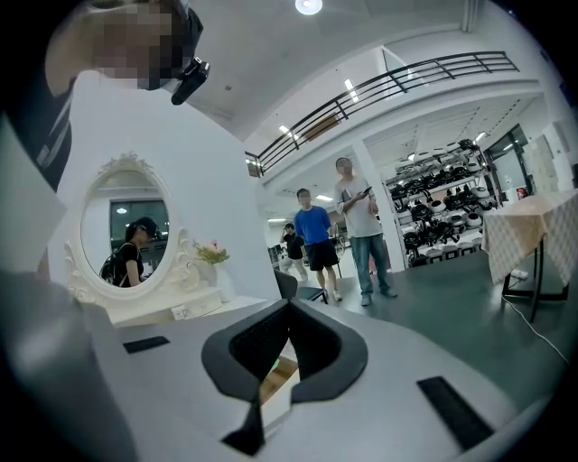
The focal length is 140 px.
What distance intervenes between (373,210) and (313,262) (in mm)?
1012

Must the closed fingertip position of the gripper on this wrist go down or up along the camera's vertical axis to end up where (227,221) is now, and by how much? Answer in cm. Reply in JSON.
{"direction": "up", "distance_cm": 11.9}

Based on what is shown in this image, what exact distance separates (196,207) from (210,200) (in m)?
0.114

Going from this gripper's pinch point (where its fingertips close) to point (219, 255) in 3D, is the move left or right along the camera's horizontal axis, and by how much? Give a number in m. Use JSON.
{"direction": "left", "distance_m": 0.340}

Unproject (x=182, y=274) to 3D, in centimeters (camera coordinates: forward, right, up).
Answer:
(53.6, -50.1, -20.4)

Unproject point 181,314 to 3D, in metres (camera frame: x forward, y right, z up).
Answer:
(0.392, -0.406, -0.314)

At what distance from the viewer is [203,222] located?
2.287 ft

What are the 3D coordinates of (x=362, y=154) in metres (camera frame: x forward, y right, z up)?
(1.888, 1.187, 1.247)

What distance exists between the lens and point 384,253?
1.356m

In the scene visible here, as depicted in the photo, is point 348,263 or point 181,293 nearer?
point 181,293

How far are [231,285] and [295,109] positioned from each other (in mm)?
4840

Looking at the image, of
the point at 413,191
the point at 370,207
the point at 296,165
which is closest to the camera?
the point at 370,207

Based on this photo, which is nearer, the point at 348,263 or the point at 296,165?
the point at 296,165

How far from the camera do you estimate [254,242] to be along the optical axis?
98.3cm

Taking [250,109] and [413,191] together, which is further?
[250,109]

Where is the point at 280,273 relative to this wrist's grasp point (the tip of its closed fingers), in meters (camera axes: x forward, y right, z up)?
(0.974, -0.064, -0.289)

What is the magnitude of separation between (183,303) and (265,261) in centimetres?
64.4

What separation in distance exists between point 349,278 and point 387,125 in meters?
2.760

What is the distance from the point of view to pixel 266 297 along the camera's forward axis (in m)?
0.921

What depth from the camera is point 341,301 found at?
1.630m

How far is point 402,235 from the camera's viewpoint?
175.4cm

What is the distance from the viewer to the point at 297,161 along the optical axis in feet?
8.818

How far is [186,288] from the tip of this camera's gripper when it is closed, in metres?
0.679

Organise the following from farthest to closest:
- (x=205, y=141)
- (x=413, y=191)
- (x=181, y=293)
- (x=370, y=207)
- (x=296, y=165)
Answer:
(x=296, y=165) > (x=413, y=191) > (x=370, y=207) > (x=205, y=141) > (x=181, y=293)

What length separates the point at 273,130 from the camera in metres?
3.990

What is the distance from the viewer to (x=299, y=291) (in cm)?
137.8

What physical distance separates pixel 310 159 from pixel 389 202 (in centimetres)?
166.4
